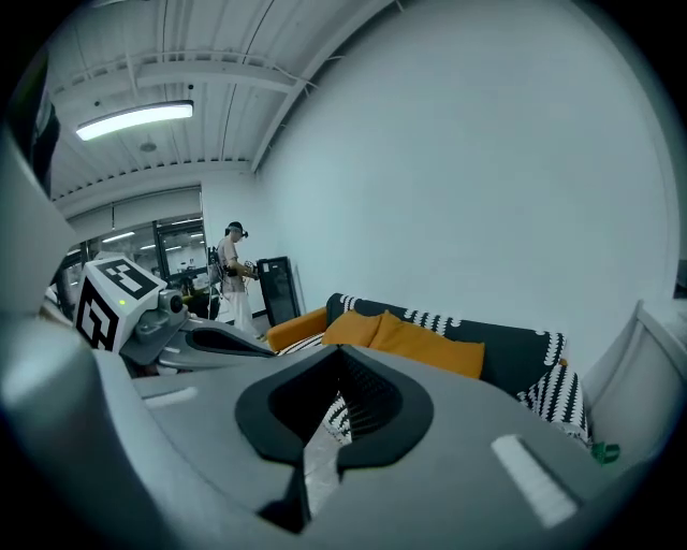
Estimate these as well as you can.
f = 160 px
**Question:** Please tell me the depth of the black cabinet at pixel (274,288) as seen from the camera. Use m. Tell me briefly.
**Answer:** Maybe 1.99 m.

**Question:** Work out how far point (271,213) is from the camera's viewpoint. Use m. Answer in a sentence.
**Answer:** Its depth is about 2.31 m.

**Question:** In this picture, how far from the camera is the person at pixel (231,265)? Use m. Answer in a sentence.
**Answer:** The depth is 1.42 m.

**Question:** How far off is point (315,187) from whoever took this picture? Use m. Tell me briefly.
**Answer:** About 1.37 m from the camera.

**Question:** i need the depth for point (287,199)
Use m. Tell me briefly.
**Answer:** Roughly 1.82 m from the viewpoint.

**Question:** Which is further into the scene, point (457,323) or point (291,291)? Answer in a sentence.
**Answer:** It's point (291,291).

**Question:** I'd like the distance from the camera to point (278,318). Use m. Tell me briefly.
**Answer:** Somewhere near 2.05 m.

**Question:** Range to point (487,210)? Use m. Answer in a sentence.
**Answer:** Its depth is about 0.52 m.

